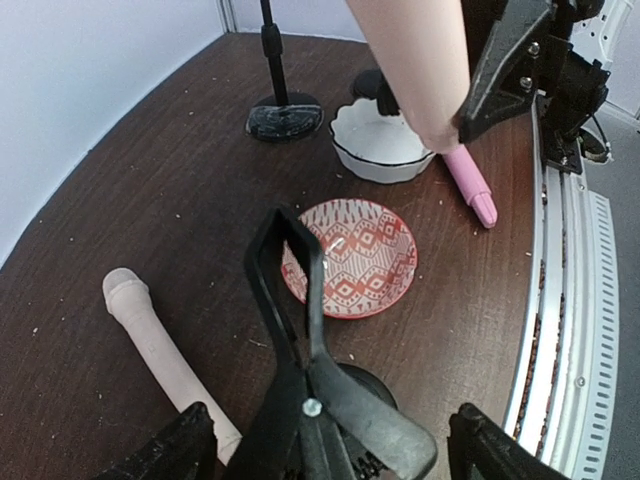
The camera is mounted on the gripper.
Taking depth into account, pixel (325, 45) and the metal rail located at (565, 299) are 24.6 inches apart.
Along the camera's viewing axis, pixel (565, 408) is 9.7 inches out.
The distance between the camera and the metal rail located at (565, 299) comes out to 12.0 inches.
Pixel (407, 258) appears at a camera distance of 11.4 inches.
